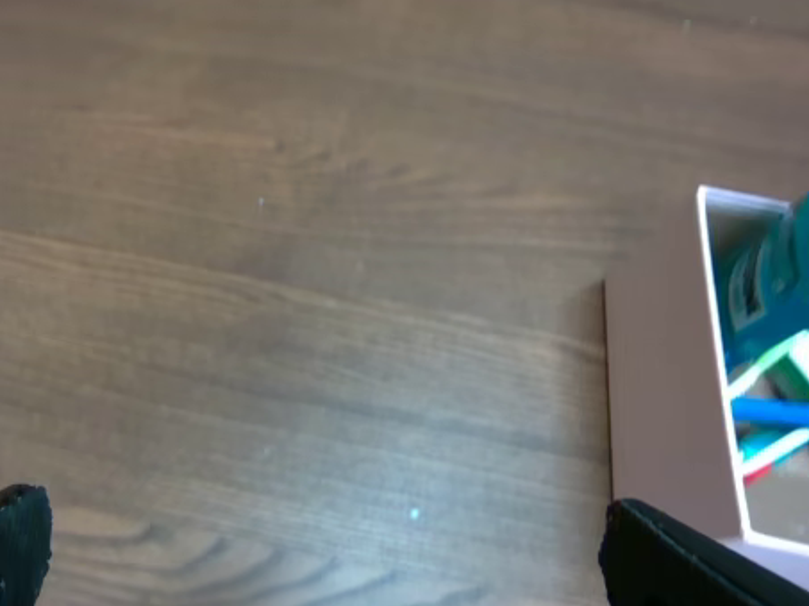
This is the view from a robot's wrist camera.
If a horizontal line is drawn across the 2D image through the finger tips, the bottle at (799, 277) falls above it.
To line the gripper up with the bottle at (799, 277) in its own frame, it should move 22.4 centimeters to the right and 3.1 centimeters down.
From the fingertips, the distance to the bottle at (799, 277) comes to 28.9 centimeters.
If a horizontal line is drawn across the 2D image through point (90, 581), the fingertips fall above it.
